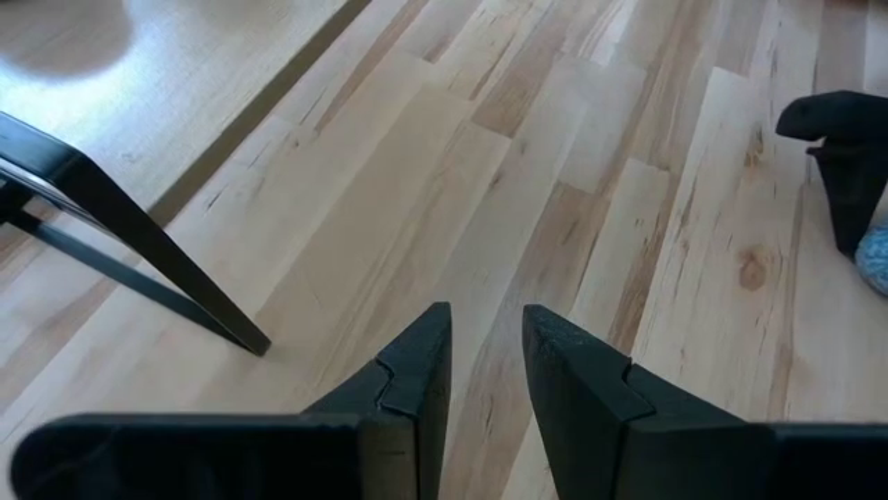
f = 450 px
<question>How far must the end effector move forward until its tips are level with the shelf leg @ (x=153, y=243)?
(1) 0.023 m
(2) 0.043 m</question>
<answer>(2) 0.043 m</answer>
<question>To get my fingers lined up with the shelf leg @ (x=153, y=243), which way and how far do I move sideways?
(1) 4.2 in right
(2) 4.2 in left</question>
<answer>(2) 4.2 in left</answer>
